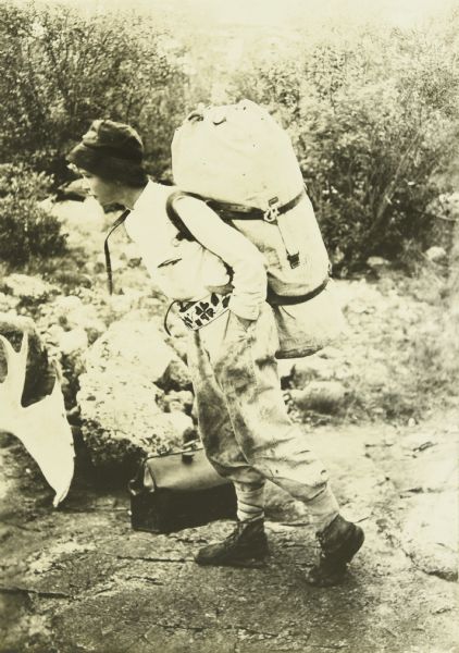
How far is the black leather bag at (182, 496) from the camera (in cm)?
243.4
